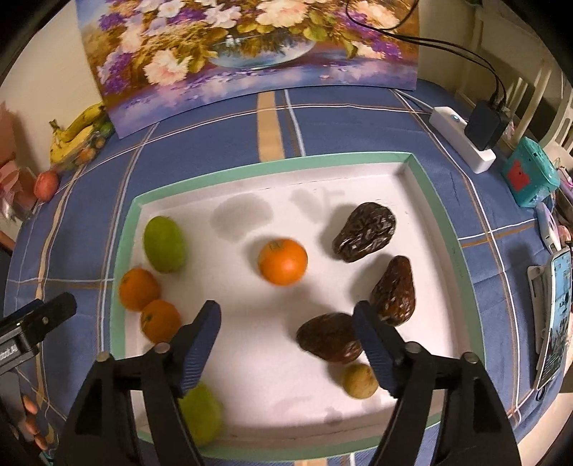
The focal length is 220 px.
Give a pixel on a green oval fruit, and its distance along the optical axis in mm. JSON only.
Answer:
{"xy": [164, 243], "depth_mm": 157}

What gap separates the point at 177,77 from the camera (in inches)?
9.86

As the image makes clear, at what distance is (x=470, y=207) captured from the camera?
179mm

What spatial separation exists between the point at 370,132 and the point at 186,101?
302 millimetres

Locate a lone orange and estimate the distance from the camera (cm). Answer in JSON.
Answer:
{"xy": [283, 261], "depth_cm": 14.8}

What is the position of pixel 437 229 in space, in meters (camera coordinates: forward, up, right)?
(0.161, 0.015, 0.136)

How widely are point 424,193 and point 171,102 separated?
0.40 metres

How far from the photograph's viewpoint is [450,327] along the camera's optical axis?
0.14 meters

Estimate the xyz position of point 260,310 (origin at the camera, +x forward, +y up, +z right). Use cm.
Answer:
(16.1, -4.9, -1.9)

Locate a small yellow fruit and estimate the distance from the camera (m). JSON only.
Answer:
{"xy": [359, 380], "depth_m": 0.115}

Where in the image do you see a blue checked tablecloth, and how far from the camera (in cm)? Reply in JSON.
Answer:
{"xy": [222, 136], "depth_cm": 24.8}

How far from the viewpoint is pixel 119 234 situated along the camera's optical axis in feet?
0.68

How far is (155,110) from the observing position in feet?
0.95

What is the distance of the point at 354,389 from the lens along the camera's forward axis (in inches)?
4.51

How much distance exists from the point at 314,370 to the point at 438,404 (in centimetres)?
11.4

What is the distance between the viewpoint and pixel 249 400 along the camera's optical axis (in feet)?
0.44

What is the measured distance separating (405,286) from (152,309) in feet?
0.60

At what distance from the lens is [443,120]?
21.9cm

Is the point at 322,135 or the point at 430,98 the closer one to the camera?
the point at 322,135

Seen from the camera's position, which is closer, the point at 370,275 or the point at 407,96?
the point at 370,275

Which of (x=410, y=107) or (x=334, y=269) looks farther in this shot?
(x=410, y=107)
